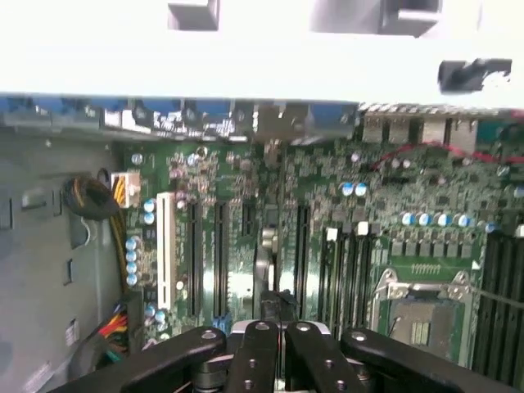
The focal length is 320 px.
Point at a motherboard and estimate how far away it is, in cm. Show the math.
Position in the image: (373, 216)
Endpoints: (127, 226), (487, 241)
Apparent span = √((487 − 127)² + (241 − 226)²) = 360 px
Physical span ≈ 27.5 cm
Distance from the camera = focal length × physical span ÷ apparent span = 320 × 27.5 ÷ 360 = 24.4 cm
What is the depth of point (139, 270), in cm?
25.0
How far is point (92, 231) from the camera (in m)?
0.211
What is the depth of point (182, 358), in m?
0.088
